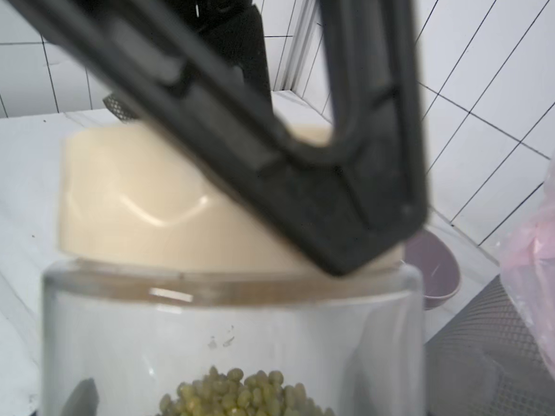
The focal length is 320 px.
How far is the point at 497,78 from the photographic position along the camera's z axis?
1.693 ft

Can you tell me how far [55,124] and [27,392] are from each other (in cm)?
41.9

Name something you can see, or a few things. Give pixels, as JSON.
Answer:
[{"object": "clear glass jar", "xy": [228, 327]}, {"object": "lid", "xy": [150, 215]}]

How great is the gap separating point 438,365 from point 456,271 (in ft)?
0.588

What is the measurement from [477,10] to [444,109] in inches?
5.10

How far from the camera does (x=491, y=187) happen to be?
1.791 ft

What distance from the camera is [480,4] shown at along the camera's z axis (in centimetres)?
51.7

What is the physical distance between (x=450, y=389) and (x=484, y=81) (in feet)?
1.495

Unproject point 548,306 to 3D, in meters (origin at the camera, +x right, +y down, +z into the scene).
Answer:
(0.107, 0.038, 0.147)

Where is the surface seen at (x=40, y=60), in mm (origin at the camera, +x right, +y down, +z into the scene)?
(-392, -227, 476)

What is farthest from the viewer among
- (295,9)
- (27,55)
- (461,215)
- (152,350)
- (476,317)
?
(295,9)

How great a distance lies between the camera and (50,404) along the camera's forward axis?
6.2 cm

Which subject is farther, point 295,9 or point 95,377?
point 295,9

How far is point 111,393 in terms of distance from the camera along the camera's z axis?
0.058 meters

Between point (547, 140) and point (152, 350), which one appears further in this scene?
point (547, 140)

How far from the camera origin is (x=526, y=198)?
514mm

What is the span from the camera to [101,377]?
0.194 feet

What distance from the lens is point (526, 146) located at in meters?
0.506
